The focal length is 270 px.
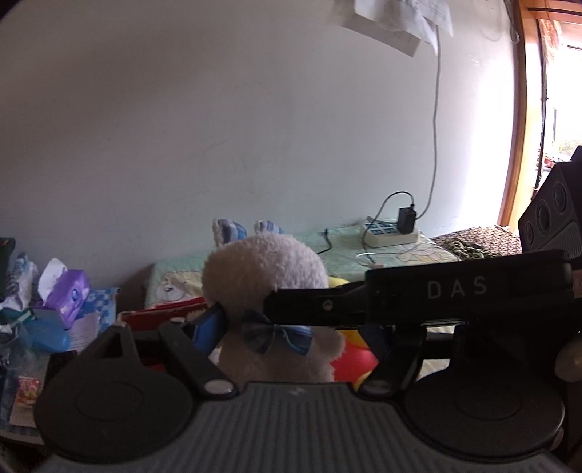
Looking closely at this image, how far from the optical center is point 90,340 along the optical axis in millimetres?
373

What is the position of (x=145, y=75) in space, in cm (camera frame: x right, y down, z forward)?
(-34.2, -36.8, 44.5)

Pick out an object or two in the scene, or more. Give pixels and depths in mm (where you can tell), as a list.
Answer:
- purple tissue pack (69, 295): 413 mm
- pale green sheet (349, 250): 690 mm
- white plush rabbit (266, 269): 133 mm
- power strip (391, 232): 712 mm
- red box (160, 315)

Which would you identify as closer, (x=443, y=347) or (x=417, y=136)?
(x=443, y=347)

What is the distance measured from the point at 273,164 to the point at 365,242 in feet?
1.043

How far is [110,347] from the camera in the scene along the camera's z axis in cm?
7.4

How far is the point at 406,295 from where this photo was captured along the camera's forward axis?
0.272 ft

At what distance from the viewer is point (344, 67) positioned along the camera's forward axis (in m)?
0.613

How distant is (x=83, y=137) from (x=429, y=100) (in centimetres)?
102.1

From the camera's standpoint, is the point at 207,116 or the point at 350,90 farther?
the point at 350,90

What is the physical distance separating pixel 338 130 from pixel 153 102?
0.478 meters

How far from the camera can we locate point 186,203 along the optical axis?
613 mm

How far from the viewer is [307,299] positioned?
0.114 m

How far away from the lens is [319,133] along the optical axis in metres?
0.671

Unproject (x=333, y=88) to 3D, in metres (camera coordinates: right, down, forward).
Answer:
(0.088, -0.402, 0.629)

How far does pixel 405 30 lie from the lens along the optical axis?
1.198 ft

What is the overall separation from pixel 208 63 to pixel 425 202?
2.794ft

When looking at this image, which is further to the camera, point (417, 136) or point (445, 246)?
point (445, 246)
